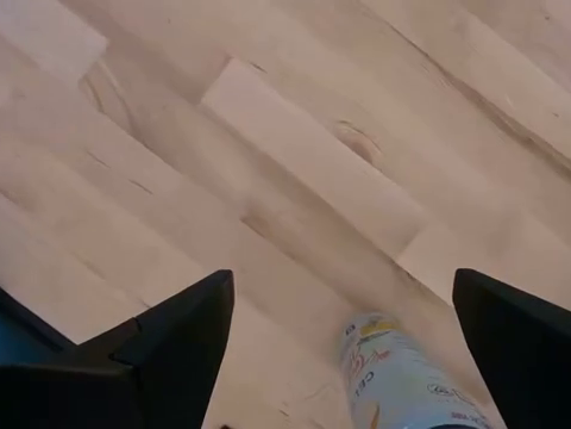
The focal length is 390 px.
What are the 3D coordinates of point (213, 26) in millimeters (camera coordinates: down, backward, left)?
(-140, -293, 53)

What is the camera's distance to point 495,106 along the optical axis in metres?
0.282

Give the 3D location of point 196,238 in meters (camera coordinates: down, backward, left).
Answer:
(0.018, -0.294, 0.066)

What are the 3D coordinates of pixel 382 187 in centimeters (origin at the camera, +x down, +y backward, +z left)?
(-2.0, -28.7, -7.3)

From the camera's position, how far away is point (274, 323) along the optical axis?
0.956 ft

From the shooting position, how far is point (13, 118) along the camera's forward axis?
0.987ft

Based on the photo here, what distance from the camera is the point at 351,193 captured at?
28.8cm

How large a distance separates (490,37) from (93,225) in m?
0.332

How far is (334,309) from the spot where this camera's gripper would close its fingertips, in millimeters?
189

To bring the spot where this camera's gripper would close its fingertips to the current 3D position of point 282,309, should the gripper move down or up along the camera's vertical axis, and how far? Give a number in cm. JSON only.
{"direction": "down", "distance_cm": 5.2}

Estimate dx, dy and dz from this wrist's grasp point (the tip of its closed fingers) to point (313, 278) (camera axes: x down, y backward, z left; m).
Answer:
(0.029, -0.182, -0.003)

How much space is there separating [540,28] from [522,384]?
1.014ft

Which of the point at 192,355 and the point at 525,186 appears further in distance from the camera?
the point at 525,186

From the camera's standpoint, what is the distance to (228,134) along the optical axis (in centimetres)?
29.2

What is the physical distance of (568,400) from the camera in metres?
0.063

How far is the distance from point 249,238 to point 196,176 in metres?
0.060

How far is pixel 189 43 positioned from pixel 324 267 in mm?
195

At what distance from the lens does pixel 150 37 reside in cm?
29.5

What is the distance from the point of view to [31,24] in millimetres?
300

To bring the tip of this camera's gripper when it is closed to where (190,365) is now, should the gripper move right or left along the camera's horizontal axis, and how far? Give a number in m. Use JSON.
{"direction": "left", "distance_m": 0.038}

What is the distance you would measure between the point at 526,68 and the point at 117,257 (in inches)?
13.47

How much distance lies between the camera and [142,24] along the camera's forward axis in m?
0.295

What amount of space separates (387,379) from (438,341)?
0.130 metres

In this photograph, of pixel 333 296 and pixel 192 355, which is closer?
pixel 192 355

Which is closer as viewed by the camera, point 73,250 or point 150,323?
point 150,323
